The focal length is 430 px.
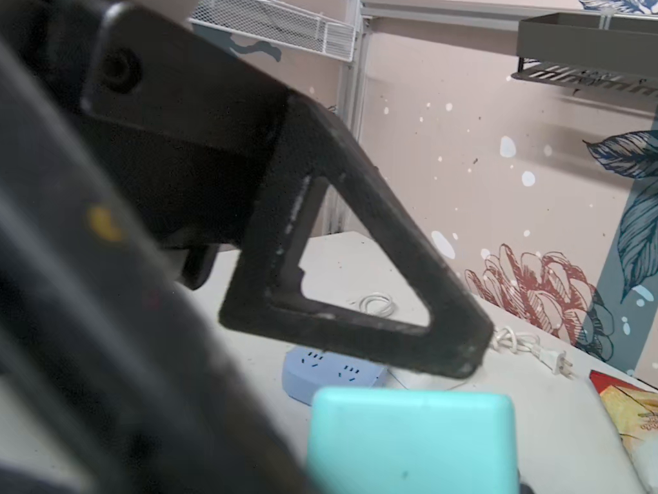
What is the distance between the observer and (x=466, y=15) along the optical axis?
0.661m

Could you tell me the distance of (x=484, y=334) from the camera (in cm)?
9.6

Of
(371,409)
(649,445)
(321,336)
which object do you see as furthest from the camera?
(649,445)

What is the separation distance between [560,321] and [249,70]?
0.671m

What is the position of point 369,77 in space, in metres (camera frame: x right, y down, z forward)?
(0.089, -0.320, 0.887)

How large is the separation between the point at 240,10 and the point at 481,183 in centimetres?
45.4

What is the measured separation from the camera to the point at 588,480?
14.65 inches

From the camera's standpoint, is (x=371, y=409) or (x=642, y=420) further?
(x=642, y=420)

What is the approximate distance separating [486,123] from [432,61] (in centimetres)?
15.5

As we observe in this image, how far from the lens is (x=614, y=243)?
0.569 meters

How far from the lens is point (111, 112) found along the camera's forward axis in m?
0.091

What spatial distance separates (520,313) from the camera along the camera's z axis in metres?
0.687

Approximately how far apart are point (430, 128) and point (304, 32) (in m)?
0.264

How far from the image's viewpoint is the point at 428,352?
103 mm

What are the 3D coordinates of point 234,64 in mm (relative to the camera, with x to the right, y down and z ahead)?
(-20, -39, 107)

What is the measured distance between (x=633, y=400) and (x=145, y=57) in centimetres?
53.2

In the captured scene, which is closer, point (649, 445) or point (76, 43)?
point (76, 43)

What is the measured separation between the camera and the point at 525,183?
26.11 inches

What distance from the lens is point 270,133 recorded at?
127mm

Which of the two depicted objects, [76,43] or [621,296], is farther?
[621,296]

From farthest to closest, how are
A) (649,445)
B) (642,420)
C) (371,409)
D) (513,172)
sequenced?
(513,172) → (642,420) → (649,445) → (371,409)

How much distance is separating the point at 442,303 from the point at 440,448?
1.33 inches

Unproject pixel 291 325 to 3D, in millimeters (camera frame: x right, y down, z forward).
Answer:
(-9, 21, 124)
